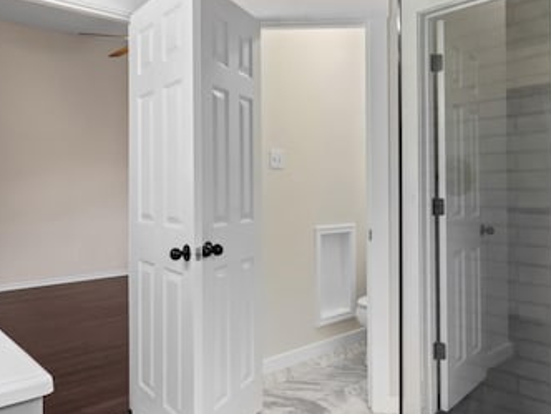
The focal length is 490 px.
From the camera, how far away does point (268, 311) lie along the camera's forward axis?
2.82m

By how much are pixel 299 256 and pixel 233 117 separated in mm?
1149

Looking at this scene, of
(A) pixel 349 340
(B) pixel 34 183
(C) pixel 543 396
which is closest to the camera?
(C) pixel 543 396

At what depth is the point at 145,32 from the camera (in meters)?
2.14

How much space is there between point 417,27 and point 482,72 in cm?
31

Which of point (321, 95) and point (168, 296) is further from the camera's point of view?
point (321, 95)

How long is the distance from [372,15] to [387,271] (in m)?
1.23

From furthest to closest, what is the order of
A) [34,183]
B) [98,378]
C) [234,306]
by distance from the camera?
[34,183] → [98,378] → [234,306]

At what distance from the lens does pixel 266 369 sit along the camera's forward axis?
110 inches

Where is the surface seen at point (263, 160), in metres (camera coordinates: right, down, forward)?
(-0.07, -0.26, 2.76)

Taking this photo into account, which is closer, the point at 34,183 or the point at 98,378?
the point at 98,378

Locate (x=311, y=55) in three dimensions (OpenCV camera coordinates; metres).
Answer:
(0.22, -0.93, 2.98)

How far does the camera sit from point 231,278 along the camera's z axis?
209 centimetres

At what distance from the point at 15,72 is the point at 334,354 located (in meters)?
3.80

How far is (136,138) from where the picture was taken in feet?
7.23

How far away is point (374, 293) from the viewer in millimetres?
2372

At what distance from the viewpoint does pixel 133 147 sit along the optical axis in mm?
2227

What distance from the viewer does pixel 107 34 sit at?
471 centimetres

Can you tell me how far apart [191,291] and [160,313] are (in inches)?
12.5

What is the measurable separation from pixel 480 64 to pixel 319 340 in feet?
6.77

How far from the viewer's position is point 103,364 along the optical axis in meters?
2.90

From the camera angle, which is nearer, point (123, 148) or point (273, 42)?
point (273, 42)

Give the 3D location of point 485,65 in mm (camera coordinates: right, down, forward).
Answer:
(656, -442, 1512)
